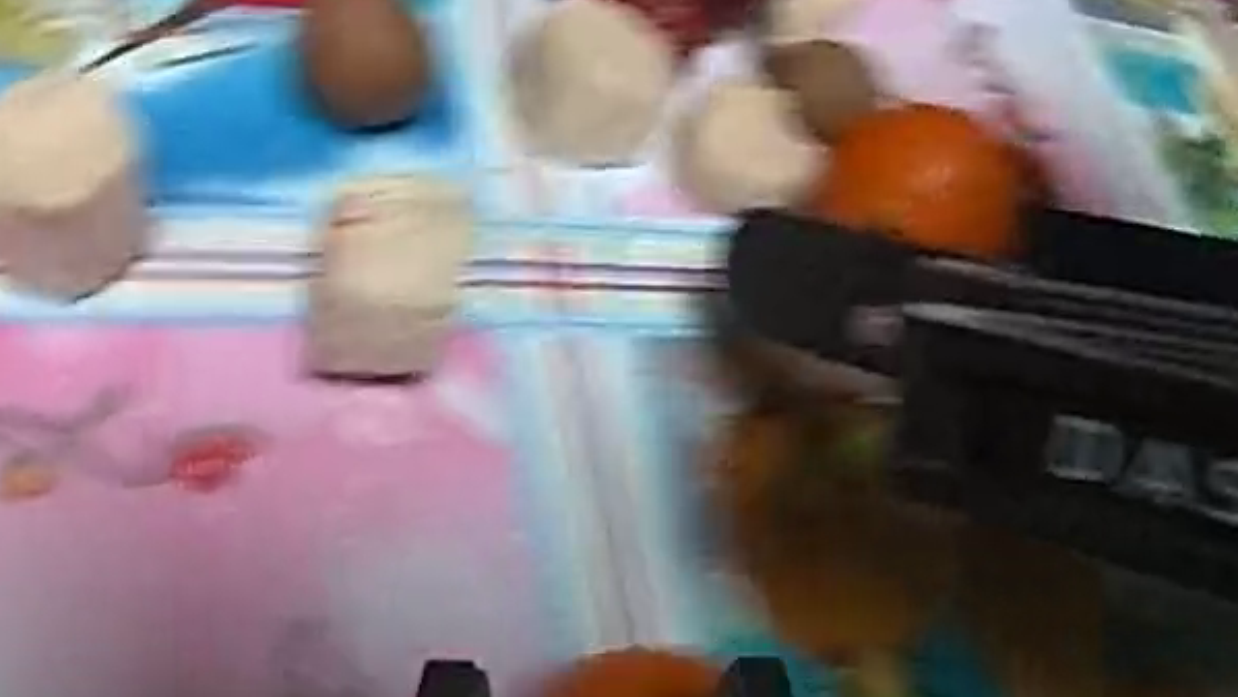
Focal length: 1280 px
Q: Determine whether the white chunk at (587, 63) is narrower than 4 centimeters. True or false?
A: True
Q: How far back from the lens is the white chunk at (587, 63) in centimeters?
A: 20.5
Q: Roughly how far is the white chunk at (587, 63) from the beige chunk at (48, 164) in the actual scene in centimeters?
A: 9.1
